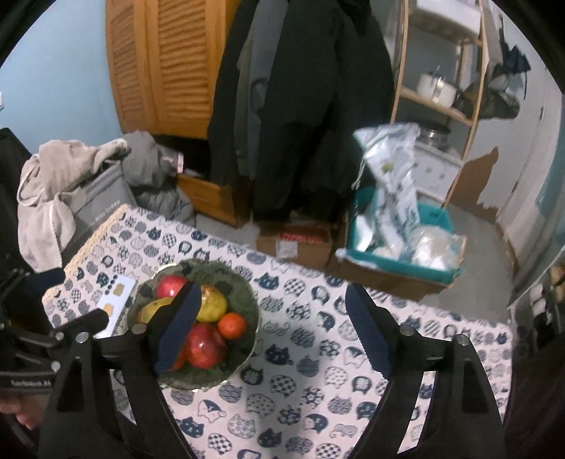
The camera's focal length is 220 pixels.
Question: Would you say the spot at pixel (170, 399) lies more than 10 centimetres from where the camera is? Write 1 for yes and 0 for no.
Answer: 1

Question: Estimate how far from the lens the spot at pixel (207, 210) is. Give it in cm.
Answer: 100.1 centimetres

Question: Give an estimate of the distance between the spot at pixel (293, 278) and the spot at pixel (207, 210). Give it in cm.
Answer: 71.6 centimetres

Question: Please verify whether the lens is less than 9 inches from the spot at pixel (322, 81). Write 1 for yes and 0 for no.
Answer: 0

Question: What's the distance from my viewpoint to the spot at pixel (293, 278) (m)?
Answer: 0.403 metres

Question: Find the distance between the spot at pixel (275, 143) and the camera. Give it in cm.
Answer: 49.7 centimetres

